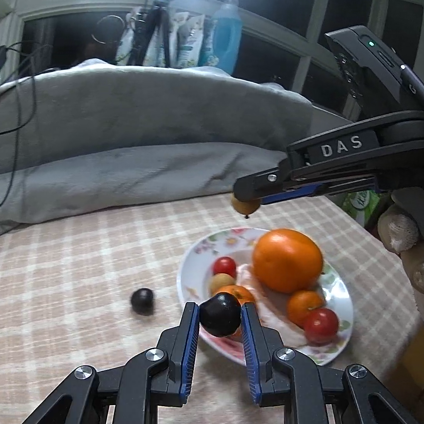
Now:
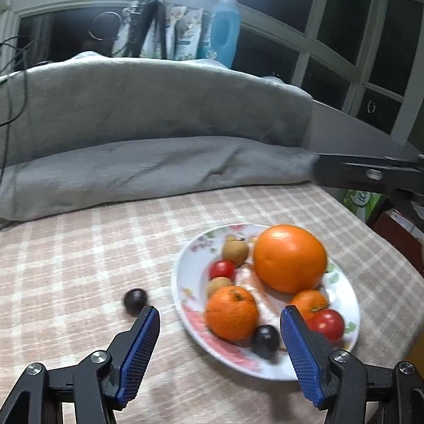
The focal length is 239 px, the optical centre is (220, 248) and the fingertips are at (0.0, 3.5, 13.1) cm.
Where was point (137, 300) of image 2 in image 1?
[144, 299]
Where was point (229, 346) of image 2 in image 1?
[229, 341]
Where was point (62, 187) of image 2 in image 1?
[70, 191]
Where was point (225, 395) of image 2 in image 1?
[226, 387]
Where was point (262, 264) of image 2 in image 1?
[261, 266]
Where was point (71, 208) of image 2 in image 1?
[78, 211]
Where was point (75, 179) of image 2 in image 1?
[83, 184]
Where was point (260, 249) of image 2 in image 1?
[259, 251]
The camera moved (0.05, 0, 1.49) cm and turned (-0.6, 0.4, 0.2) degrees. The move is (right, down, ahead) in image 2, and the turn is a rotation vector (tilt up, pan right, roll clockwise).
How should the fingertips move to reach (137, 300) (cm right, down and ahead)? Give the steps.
In image 1: (144, 299)
Lens distortion: small
Without the rotation = (144, 299) rotated by (0.6, -0.4, -0.2) degrees = (143, 297)
Disparity in x = 143 − 137 = 6 px, too small to triangulate
Estimated depth ≈ 18.7 cm
Right of the camera ≈ -6.9 cm
Down from the camera ≈ 4.4 cm
Offset = (right, down, depth) − fingertips = (-6.9, 4.4, 18.7) − (0.0, 3.5, 13.1) = (-6.9, 0.9, 5.6) cm
Between the fingers? no
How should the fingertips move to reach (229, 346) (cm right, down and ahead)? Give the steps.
In image 1: (229, 341)
Lens distortion: small
Without the rotation = (229, 341) rotated by (0.6, -0.4, -0.2) degrees = (228, 338)
Disparity in y = 338 − 346 = -8 px, too small to triangulate
Estimated depth ≈ 16.3 cm
Right of the camera ≈ 0.7 cm
Down from the camera ≈ 7.1 cm
Offset = (right, down, depth) − fingertips = (0.7, 7.1, 16.3) − (0.0, 3.5, 13.1) = (0.7, 3.6, 3.2) cm
Between the fingers? no
